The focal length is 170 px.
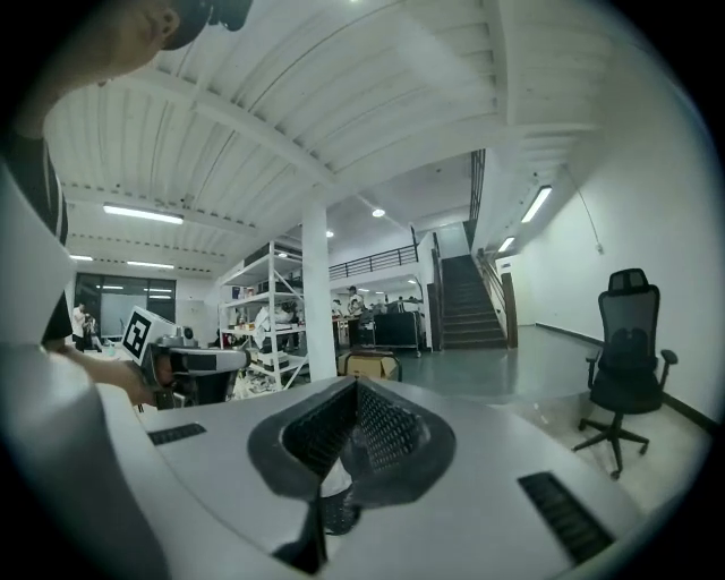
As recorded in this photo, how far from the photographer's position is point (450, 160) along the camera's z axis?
174.01 inches

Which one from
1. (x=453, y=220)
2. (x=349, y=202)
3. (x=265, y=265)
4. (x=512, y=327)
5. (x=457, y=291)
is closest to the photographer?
(x=265, y=265)

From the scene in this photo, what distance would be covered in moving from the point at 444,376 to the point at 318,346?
1.577m

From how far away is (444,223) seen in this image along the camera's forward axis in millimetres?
8101

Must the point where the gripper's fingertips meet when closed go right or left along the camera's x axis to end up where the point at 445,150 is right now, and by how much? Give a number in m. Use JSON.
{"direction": "right", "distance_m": 0.888}

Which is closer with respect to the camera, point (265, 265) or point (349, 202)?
point (265, 265)

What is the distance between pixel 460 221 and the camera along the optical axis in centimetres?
788.3

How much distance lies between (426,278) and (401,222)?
5.541 meters

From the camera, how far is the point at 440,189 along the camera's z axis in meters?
5.983

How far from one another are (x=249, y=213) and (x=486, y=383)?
405.2 cm

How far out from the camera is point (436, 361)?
2416 millimetres

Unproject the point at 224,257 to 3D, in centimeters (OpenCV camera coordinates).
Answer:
(-365.5, -98.8, 395.6)

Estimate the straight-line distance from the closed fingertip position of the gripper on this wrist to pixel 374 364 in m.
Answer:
1.951

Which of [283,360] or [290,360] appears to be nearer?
[283,360]

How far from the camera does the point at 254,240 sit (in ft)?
10.174

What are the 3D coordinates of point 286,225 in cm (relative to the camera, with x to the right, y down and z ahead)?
(-117.6, -110.4, 256.5)

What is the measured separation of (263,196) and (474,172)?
13.729 feet

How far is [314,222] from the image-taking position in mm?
2095

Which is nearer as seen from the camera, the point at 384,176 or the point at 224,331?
the point at 384,176

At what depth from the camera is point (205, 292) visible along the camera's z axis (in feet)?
15.140

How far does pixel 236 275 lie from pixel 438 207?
755.5 centimetres

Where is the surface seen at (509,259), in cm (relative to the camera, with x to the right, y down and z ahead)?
(433.1, -96.7, 393.1)

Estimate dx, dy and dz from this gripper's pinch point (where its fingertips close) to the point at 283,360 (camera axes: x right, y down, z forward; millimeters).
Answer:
(-827, 701, 1656)

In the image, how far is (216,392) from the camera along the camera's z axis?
0.185 meters

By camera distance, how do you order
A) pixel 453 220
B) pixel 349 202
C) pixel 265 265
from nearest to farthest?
pixel 265 265
pixel 349 202
pixel 453 220

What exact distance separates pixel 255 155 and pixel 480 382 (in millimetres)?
3504

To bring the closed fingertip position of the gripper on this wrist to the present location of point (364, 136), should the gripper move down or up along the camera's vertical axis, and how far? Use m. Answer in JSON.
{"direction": "up", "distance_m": 1.660}
